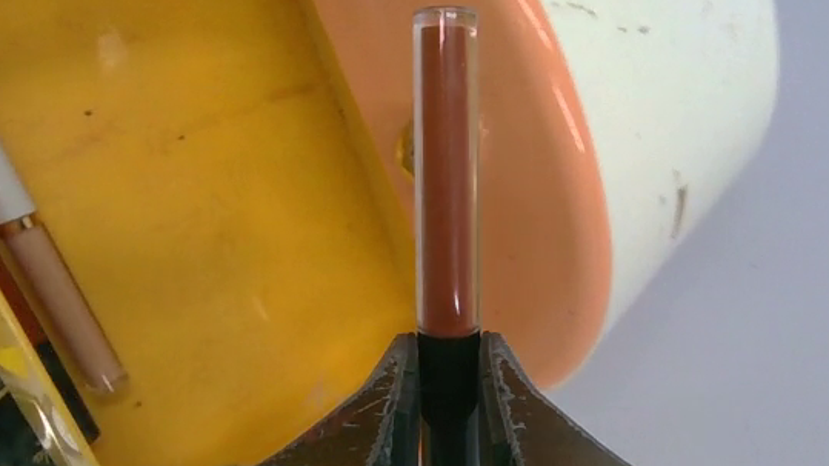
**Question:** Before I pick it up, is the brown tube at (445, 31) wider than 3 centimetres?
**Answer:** no

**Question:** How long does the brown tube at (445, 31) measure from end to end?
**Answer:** 6.0 centimetres

